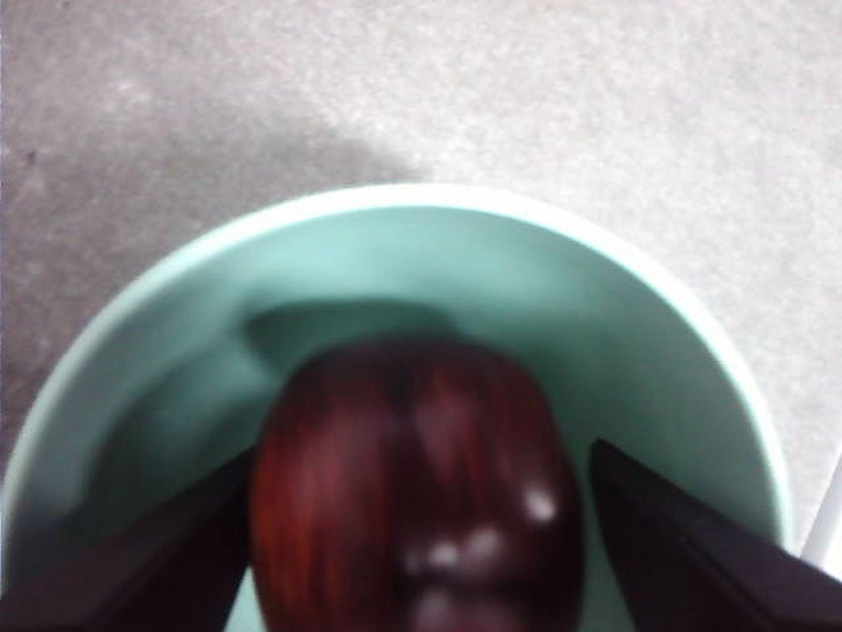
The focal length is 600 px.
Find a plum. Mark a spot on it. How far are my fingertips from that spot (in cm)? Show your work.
Where the fingertips would meet: at (435, 460), depth ≈ 12.3 cm
Plum: at (415, 493), depth ≈ 8.3 cm
Forward = object depth − fingertip depth = 8.3 − 12.3 = -4.0 cm
Right of the fingertips ≈ -0.3 cm
Down from the fingertips ≈ -0.5 cm
Total distance = √(forward² + right² + down²) = √((-4.0)² + (-0.3)² + (-0.5)²) = 4.0 cm
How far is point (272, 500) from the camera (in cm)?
8.8
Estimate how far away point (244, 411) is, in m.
0.135
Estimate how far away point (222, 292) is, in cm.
10.3
